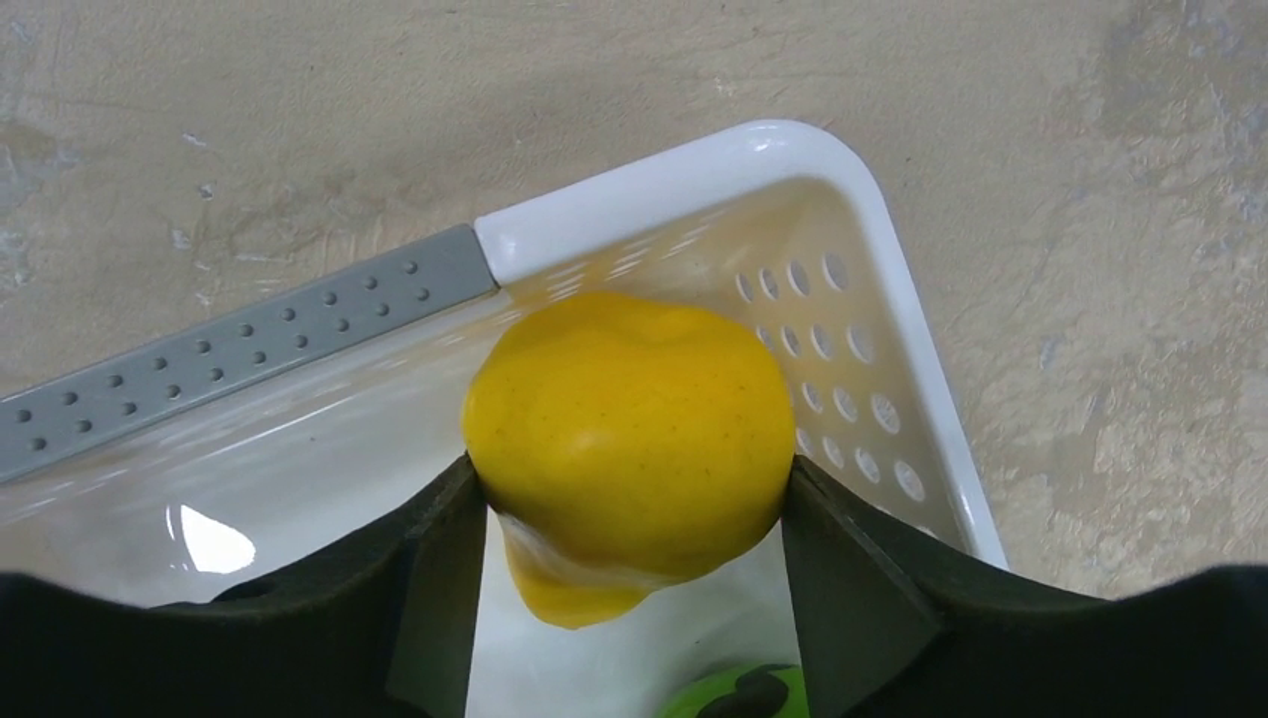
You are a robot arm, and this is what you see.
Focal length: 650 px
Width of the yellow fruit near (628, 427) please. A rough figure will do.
6 cm
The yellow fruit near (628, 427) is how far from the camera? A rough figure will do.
12 cm
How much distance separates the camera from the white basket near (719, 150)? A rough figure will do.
10 cm
